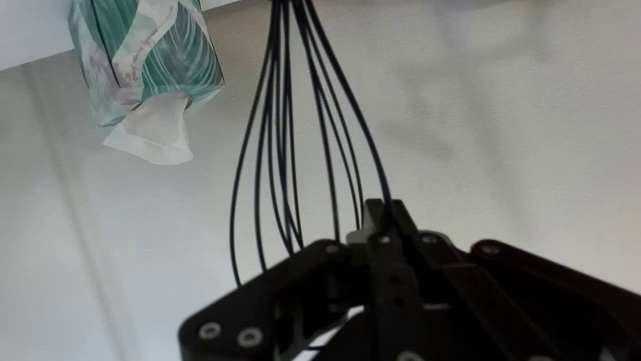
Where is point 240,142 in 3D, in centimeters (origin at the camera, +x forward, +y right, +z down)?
(70.8, -15.5, -7.8)

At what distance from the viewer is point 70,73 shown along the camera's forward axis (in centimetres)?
68.3

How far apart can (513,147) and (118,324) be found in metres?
0.86

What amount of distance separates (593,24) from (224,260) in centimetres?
86.1

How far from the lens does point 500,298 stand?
0.09 metres

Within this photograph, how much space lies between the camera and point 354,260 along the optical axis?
123 mm

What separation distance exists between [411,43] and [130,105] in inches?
21.39

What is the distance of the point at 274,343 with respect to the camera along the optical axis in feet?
0.29

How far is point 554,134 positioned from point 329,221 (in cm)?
48.5

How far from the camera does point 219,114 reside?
2.293 feet

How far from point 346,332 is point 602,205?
876 millimetres

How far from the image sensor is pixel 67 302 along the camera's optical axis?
28.32 inches

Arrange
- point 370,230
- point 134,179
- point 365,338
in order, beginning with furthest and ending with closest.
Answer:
point 134,179 > point 370,230 > point 365,338

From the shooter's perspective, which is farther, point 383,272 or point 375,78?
point 375,78

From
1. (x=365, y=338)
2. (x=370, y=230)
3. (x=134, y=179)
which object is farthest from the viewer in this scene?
(x=134, y=179)

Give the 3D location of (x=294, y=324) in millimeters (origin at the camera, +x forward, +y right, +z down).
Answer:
(104, -7, 40)

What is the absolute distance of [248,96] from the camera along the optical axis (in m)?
0.70

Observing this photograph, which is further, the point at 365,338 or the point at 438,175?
the point at 438,175

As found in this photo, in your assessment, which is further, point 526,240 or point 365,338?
point 526,240

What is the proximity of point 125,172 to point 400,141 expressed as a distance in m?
0.54

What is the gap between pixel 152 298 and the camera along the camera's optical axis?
0.73 meters

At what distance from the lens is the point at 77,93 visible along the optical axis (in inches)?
27.03

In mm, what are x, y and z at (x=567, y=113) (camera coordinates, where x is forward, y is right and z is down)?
(735, 492, -138)
